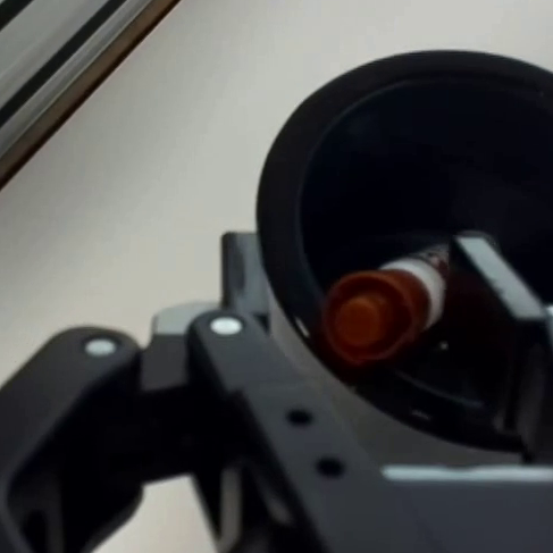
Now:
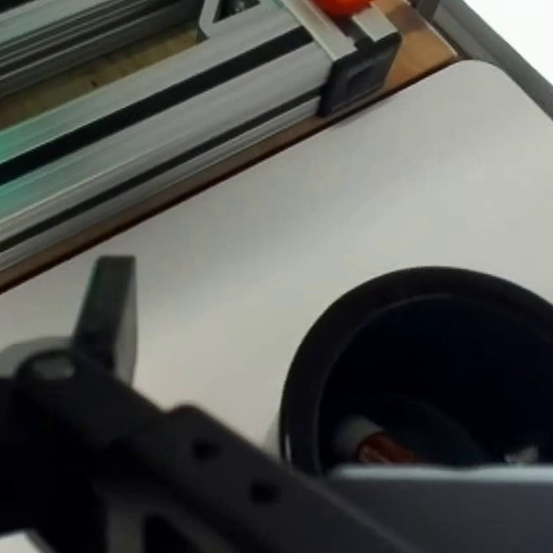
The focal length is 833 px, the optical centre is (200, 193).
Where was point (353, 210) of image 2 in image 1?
[243, 61]
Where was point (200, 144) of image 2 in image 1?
[62, 48]
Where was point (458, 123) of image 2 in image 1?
out of view
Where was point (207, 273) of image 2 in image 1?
[122, 174]
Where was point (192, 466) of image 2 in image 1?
on the gripper
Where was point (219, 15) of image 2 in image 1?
out of view
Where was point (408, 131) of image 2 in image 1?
out of view
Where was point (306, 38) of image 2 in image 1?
out of view
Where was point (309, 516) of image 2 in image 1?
on the gripper
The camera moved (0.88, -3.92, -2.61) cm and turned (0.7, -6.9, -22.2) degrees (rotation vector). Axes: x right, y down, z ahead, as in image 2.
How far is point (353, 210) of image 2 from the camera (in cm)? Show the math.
In image 1: (243, 61)
Lens distortion: small
With the camera's turn undone = (243, 61) rotated by (-0.7, 6.9, 22.2) degrees = (388, 115)
Parallax in y = 115 - 210 = -95 px
Pixels from centre = 115 - 193 = -78 px
Depth = (focal length * move down - pixels from centre * move ahead) / parallax = (833 * (-3.92) - (-78) * (-2.61)) / (-95) = (-3265.36 - 203.58) / (-95) = -3468.94 / (-95) = 36.5 cm
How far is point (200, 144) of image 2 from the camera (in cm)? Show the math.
In image 1: (62, 48)
Lens distortion: small
With the camera's turn undone = (62, 48) rotated by (-0.7, 6.9, 22.2) degrees = (223, 38)
Parallax in y = 38 - 144 = -106 px
Pixels from centre = 38 - 193 = -155 px
Depth = (focal length * move down - pixels from centre * move ahead) / parallax = (833 * (-3.92) - (-155) * (-2.61)) / (-106) = (-3265.36 - 404.55) / (-106) = -3669.91 / (-106) = 34.6 cm
